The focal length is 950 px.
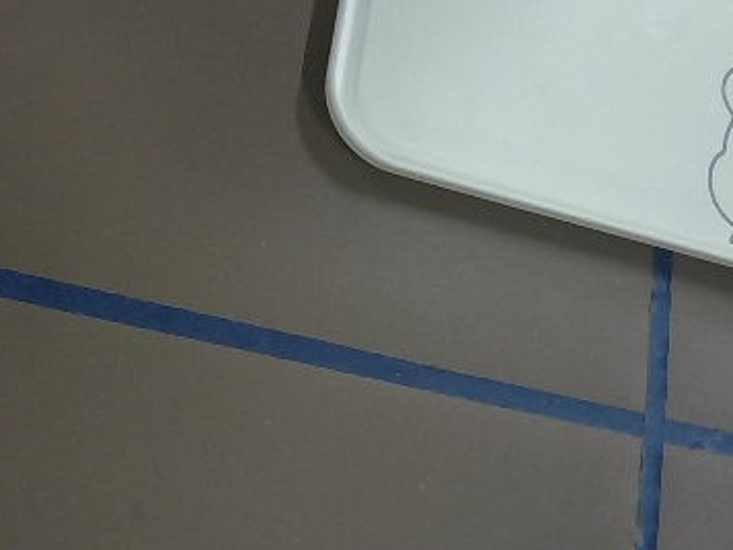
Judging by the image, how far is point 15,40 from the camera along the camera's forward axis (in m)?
0.335

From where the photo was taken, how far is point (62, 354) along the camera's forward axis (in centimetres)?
31.8

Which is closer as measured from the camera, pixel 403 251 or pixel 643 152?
pixel 403 251

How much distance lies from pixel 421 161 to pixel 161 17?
0.114 m

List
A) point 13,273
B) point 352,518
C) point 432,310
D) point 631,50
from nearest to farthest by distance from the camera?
point 13,273 < point 352,518 < point 432,310 < point 631,50

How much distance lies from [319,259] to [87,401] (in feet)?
0.325

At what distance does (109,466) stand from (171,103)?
13.3cm

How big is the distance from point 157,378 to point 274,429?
45 mm

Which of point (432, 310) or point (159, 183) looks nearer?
point (159, 183)

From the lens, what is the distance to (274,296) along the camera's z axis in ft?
1.145

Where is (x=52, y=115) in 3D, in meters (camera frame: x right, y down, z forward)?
(-0.111, -0.057, 0.334)

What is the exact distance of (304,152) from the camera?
1.200 ft

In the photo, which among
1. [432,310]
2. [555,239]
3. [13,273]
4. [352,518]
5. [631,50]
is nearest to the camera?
[13,273]

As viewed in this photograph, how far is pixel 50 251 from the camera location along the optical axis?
32.4 centimetres

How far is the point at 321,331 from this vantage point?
353mm

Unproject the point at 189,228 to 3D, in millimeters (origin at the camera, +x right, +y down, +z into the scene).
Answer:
(-64, -17, 343)

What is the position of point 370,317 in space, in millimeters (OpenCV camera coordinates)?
(1, 16, 361)

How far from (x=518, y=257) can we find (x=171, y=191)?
142 mm

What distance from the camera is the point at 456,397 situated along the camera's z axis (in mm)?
367

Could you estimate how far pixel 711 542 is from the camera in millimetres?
394

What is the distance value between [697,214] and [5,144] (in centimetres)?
28.7

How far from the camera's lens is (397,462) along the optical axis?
0.353m

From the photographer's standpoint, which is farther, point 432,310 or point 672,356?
point 672,356
